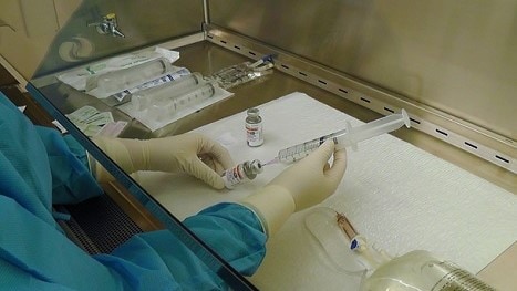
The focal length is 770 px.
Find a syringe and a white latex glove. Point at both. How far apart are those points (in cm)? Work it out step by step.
Syringe: at (344, 136), depth ≈ 102.0 cm
White latex glove: at (168, 156), depth ≈ 104.5 cm
Gap across the image ≈ 23.9 cm
Depth gap = 104.5 - 102.0 = 2.5 cm
Straight-line distance = sqrt(gap across the image^2 + depth gap^2) = sqrt(23.9^2 + 2.5^2) = 24.0 cm
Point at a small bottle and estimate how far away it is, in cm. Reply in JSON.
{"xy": [241, 173], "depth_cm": 100.7}
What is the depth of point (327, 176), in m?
0.97
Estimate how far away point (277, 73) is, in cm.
133.1
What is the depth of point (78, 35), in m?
1.37
